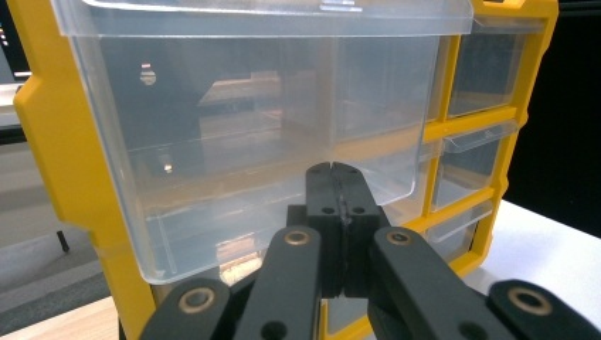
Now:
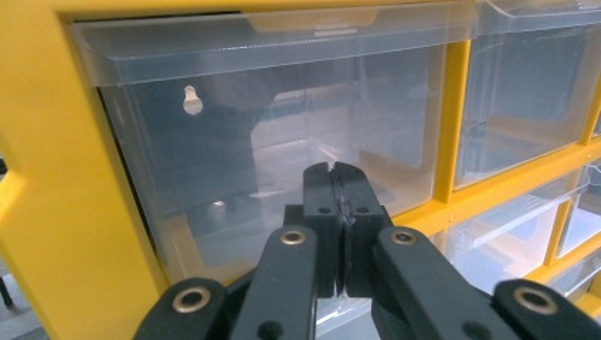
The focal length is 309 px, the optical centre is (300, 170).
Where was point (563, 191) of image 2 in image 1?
[427, 156]
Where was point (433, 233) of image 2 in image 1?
hidden
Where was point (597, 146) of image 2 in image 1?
[451, 124]
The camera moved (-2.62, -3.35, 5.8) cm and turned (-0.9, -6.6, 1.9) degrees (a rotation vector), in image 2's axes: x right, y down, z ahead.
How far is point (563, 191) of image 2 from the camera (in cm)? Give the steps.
Same point in image 1: (427, 156)
Lens distortion: small
Corrected for the turn = (427, 156) rotated by (0.9, 6.6, -1.9) degrees = (470, 145)
Shift in x = 470 − 563 = -93 px
Pixels from centre = 470 − 300 = 170 px
Depth = (focal length × move right − pixels from centre × move ahead) / shift = (309 × (-2.62) − 170 × 5.8) / (-93) = (-809.58 − 986) / (-93) = -1795.58 / (-93) = 19.3 cm
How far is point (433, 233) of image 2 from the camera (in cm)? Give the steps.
Same point in image 1: hidden, so can't triangulate
Depth ≈ 13.5 cm
